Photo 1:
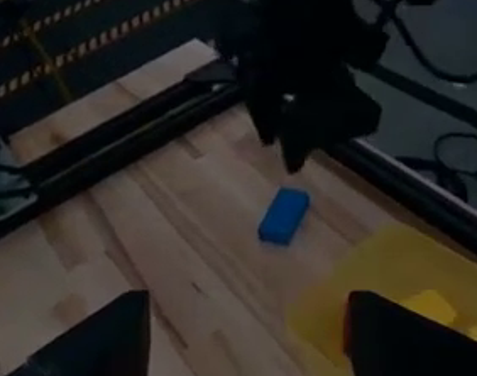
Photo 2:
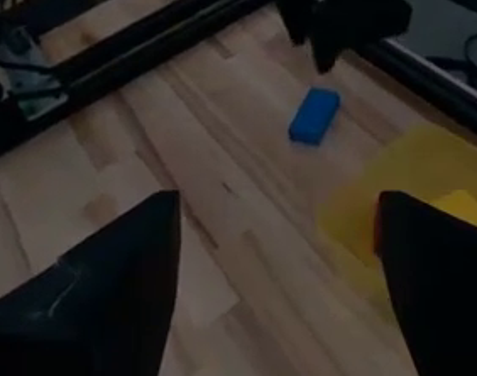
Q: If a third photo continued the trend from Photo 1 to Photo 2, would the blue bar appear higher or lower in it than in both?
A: higher
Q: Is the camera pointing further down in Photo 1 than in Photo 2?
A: no
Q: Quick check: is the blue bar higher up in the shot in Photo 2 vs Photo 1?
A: yes
